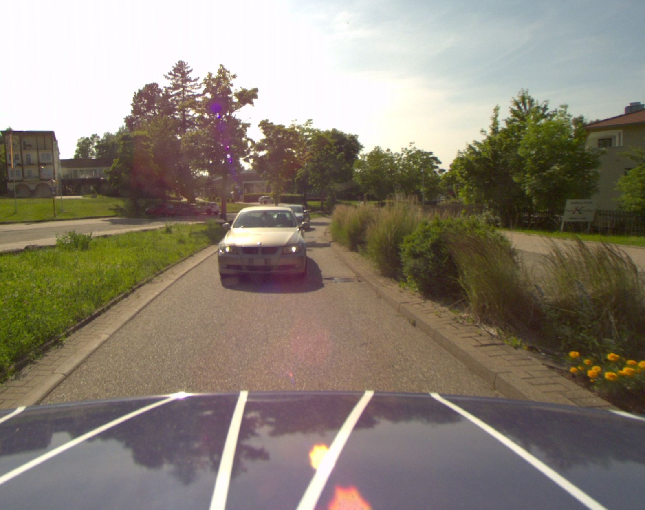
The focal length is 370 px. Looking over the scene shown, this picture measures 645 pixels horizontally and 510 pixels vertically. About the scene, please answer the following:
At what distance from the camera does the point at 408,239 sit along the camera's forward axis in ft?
22.6

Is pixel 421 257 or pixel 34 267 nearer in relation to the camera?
pixel 421 257

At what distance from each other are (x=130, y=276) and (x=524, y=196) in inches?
638

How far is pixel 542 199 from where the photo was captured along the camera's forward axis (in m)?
16.7

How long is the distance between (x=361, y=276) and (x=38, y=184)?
74874 mm

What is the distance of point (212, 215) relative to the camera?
4288 cm

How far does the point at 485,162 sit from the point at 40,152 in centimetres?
7300

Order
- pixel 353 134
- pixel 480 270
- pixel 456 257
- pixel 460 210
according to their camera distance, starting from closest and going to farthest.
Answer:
pixel 480 270 < pixel 456 257 < pixel 460 210 < pixel 353 134

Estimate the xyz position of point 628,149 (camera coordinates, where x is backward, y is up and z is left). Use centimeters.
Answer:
(-3436, 868, -2339)

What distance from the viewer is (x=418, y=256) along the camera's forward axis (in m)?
5.87

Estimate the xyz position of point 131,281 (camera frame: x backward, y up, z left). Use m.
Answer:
(-6.52, -0.54, 3.61)

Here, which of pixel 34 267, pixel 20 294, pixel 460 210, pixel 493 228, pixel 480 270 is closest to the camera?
pixel 480 270

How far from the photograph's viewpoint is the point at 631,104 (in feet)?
150

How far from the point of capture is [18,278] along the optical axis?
576 cm

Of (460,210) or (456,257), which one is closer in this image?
(456,257)

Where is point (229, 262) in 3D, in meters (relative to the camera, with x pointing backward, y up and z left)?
(-6.87, -0.15, 1.80)

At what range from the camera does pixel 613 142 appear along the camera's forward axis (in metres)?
41.4

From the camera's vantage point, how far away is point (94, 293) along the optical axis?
5.22m

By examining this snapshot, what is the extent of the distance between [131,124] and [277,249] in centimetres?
6506

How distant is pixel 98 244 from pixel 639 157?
3322 cm

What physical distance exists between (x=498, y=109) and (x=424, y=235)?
14.8 metres

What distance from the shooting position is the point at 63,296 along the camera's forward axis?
17.0ft

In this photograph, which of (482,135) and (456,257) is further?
(482,135)
